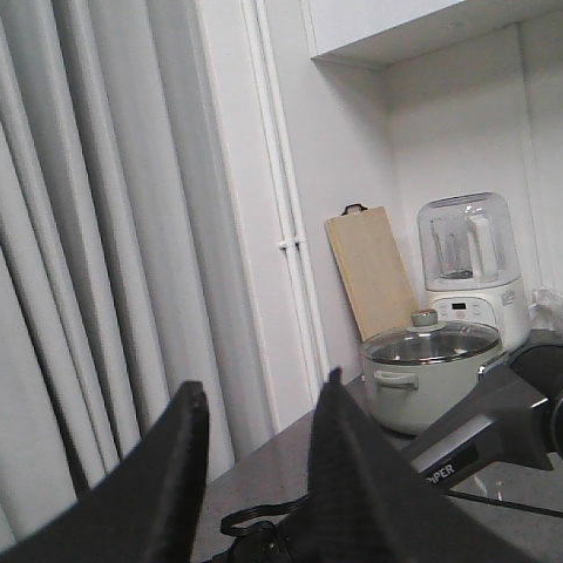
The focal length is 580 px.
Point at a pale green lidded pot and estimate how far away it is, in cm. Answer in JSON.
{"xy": [432, 373], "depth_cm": 93.7}
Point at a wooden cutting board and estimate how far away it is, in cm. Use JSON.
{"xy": [375, 271], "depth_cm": 141.5}
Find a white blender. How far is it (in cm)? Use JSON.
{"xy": [467, 271], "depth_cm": 139.1}
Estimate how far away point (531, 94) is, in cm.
142.4
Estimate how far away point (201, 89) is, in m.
1.072
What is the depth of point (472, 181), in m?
1.537
